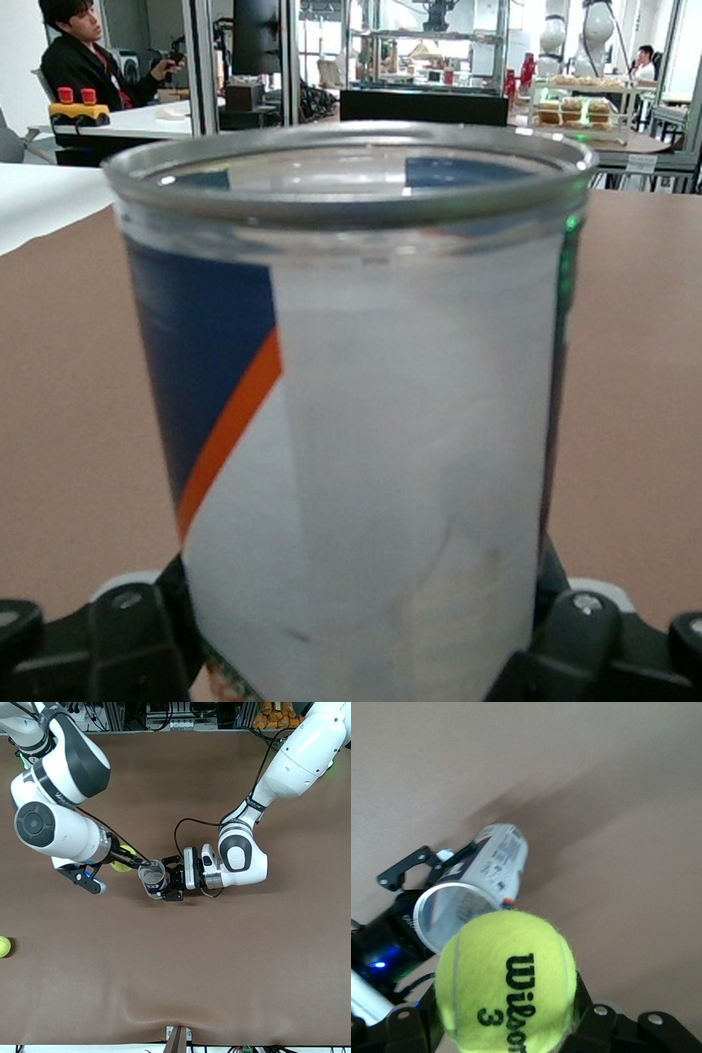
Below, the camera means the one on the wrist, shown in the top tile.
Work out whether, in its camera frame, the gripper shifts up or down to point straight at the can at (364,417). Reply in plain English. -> Direction: up.
